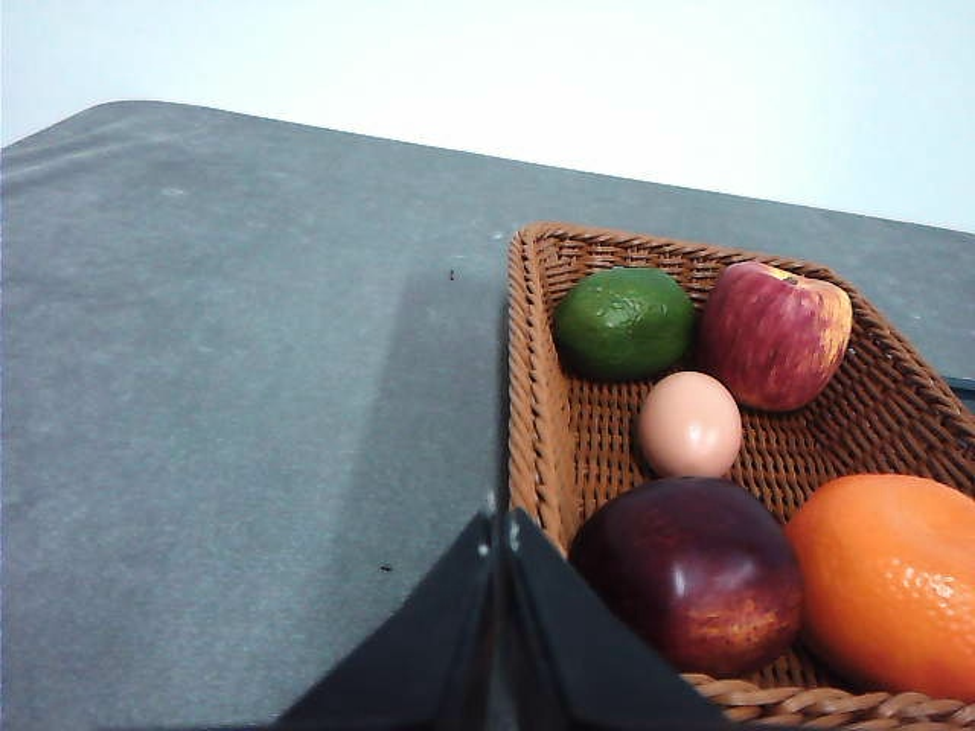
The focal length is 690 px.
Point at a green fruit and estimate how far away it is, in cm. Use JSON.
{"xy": [625, 320], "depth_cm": 33.4}
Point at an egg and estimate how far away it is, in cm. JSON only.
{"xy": [689, 433], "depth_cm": 28.1}
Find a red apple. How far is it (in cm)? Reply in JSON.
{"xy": [773, 335], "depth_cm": 32.8}
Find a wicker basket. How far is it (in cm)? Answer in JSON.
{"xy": [885, 414], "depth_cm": 32.5}
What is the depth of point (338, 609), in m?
0.239
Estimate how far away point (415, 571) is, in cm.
25.8
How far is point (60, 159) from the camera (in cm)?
52.1
